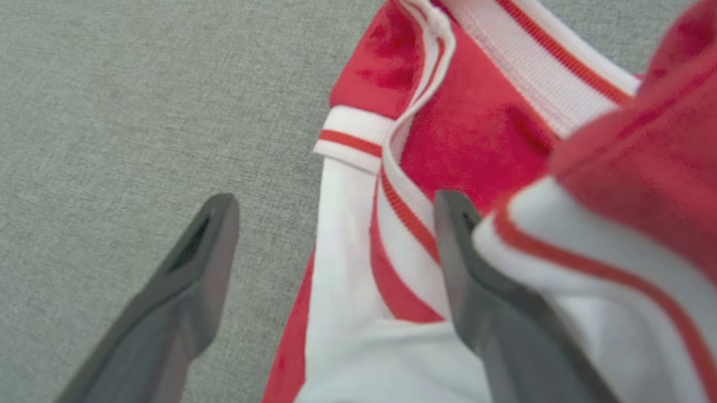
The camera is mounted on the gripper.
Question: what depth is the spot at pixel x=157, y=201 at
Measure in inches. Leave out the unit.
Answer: 7.8

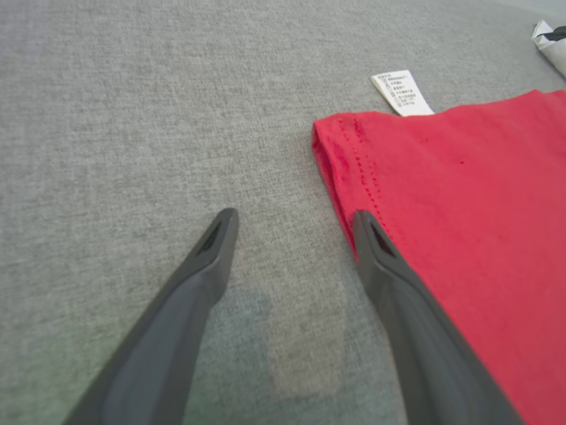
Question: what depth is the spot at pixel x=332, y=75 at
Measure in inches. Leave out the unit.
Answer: 5.3

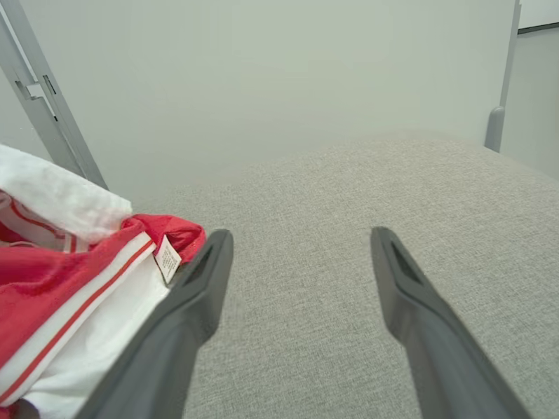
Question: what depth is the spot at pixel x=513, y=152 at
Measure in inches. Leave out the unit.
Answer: 62.8

